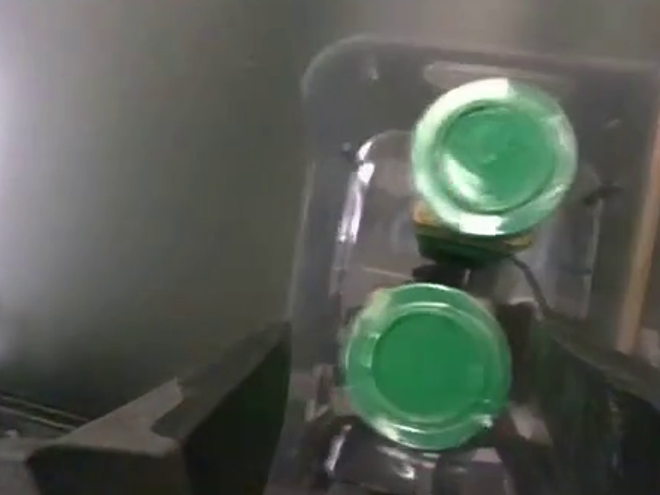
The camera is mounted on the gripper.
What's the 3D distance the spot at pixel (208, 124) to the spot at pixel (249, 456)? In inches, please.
9 inches

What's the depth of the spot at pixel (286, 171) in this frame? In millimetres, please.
262 millimetres

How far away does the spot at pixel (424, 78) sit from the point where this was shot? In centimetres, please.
25 centimetres

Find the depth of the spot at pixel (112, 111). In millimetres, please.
281 millimetres

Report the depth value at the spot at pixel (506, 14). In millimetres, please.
247 millimetres

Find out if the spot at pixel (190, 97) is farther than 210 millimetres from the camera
yes

